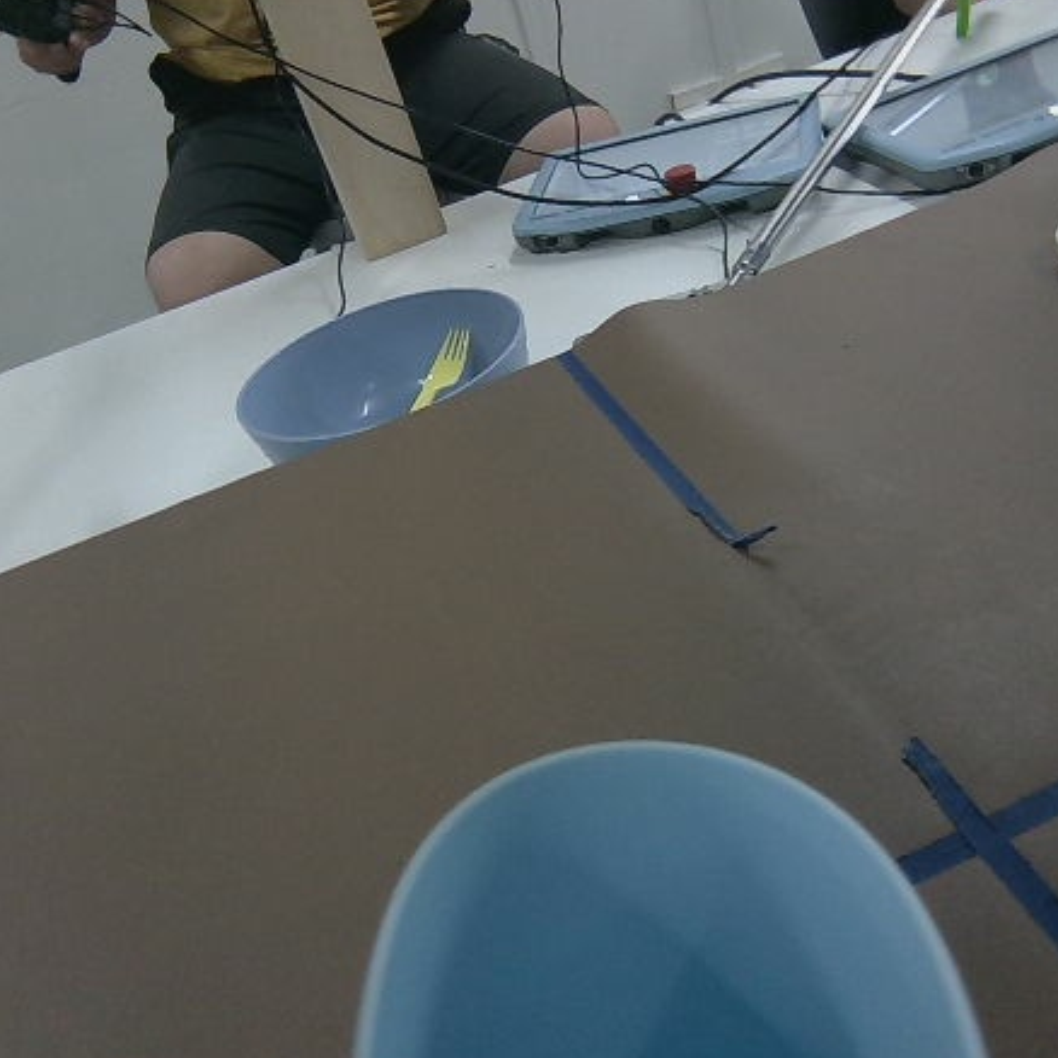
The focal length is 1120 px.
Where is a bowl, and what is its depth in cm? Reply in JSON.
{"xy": [353, 373], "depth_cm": 79.6}
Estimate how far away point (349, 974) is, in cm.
34.2
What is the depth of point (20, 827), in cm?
43.7
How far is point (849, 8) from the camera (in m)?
1.624
